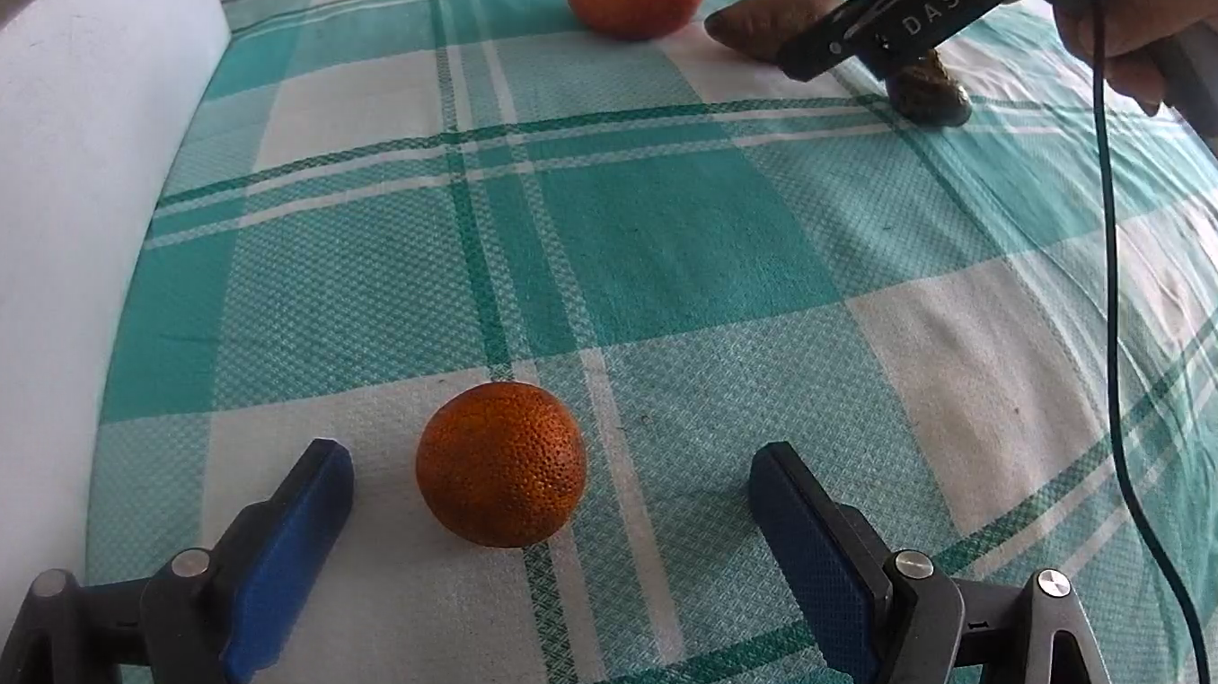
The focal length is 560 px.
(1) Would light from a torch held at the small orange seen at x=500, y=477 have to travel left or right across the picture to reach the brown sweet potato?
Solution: right
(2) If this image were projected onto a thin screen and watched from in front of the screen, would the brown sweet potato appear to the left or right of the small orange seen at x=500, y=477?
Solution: right
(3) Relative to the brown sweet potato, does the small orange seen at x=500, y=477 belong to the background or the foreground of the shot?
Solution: the foreground
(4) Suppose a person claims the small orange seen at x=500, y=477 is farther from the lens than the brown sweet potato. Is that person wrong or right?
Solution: wrong
